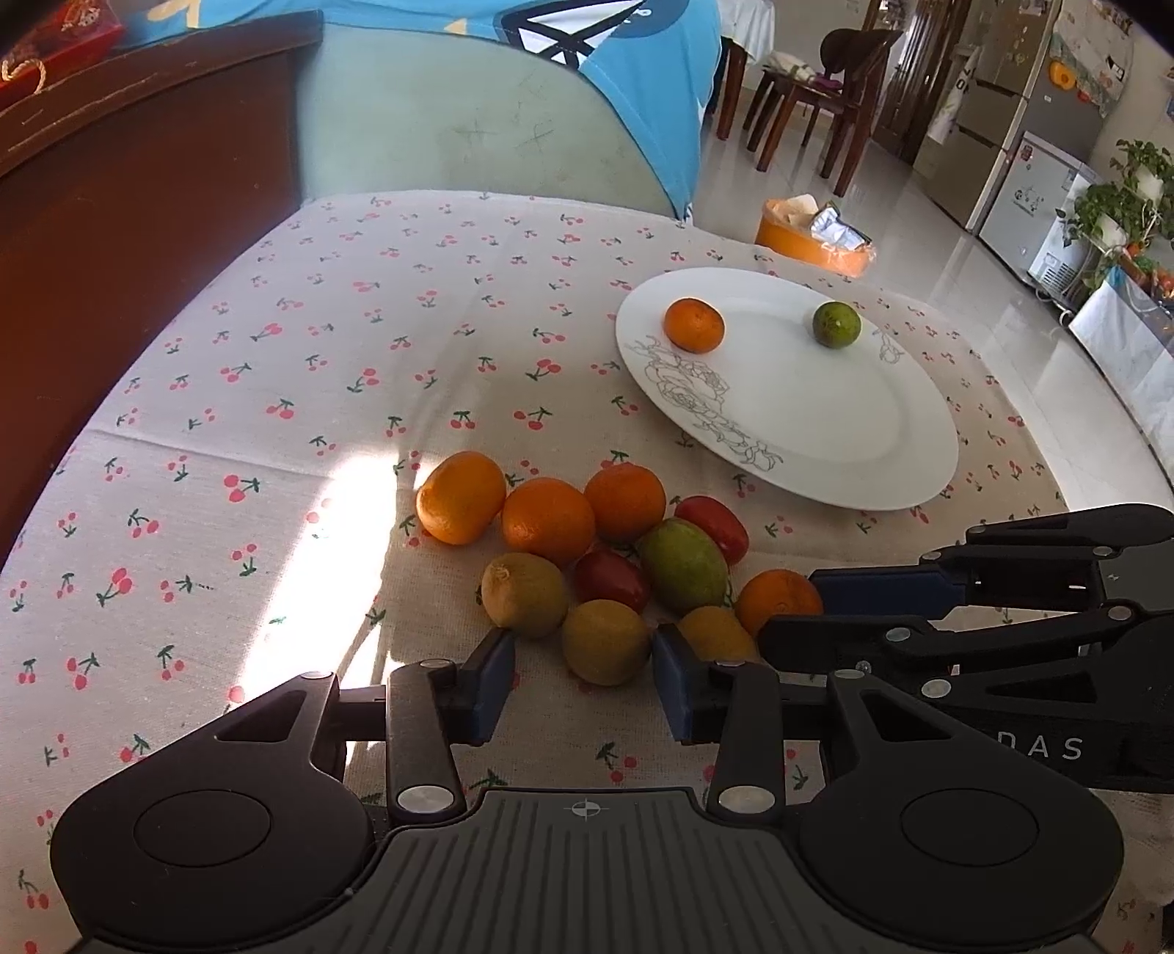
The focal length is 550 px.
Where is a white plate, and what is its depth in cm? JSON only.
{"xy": [844, 440], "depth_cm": 25.8}
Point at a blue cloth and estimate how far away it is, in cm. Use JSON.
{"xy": [649, 80], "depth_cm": 29.7}
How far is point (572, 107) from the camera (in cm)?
31.7
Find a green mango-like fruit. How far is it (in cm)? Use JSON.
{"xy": [682, 564], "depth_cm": 17.6}
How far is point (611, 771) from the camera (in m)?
0.152
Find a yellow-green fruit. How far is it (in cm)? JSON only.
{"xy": [605, 641], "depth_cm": 15.4}
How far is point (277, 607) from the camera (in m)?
0.163
